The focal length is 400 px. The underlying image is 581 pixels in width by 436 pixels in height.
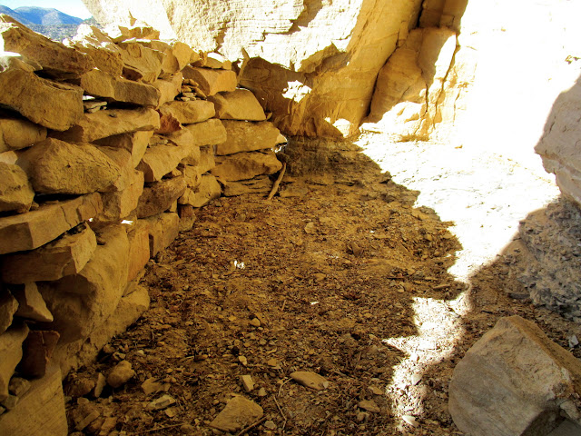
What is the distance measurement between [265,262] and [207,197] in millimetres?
1277

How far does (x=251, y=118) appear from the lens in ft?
15.0

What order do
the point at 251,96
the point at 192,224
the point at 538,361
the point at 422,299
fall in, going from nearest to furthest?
1. the point at 538,361
2. the point at 422,299
3. the point at 192,224
4. the point at 251,96

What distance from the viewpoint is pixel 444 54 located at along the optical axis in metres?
4.44

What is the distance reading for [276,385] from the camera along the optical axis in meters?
2.08

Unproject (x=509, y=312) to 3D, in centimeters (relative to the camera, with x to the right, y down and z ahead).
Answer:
(143, 62, 263)

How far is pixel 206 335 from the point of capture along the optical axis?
2406 millimetres

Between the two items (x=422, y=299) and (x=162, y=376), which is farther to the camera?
(x=422, y=299)

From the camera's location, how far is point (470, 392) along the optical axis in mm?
1841

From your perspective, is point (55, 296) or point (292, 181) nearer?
point (55, 296)

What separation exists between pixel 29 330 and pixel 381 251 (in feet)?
8.54

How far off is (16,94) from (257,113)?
10.4ft

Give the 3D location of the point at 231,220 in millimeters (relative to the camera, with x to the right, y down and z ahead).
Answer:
(-567, 22, 3922)

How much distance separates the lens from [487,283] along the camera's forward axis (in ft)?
9.61

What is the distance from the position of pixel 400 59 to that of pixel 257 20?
5.66 ft

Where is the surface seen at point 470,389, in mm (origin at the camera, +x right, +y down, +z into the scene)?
(821, 779, 1844)

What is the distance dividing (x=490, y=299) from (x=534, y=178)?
5.46 ft

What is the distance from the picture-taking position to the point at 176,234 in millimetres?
3502

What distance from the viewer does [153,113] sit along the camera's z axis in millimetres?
2656

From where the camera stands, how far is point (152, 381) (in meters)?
2.07

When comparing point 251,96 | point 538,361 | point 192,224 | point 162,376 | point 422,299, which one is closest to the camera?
point 538,361

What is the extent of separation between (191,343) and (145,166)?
1.27m

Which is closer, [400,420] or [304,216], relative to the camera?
[400,420]
